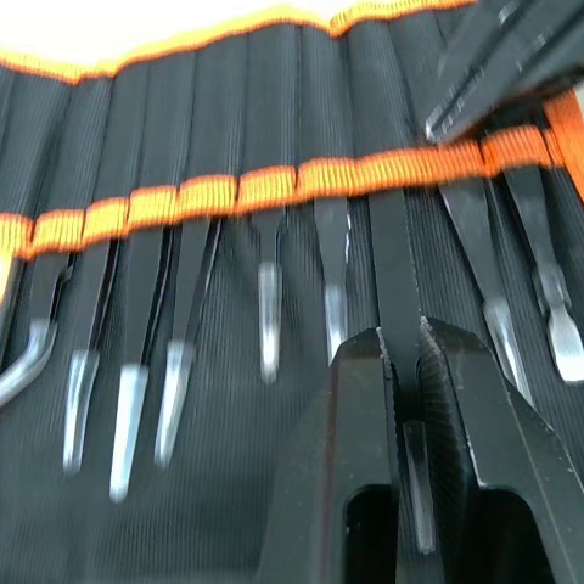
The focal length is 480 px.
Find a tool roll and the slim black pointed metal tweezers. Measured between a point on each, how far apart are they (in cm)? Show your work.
Tool roll: pixel (217, 209), depth ≈ 12.5 cm
Slim black pointed metal tweezers: pixel (200, 234), depth ≈ 12.3 cm
Difference across the image ≈ 0.8 cm
Depth difference = 12.5 − 12.3 = 0.2 cm
Distance = √(difference across the image² + depth difference²) = √(0.8² + 0.2²) = 0.8 cm
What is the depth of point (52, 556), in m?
0.103
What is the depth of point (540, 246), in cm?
11.4
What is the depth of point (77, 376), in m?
0.115
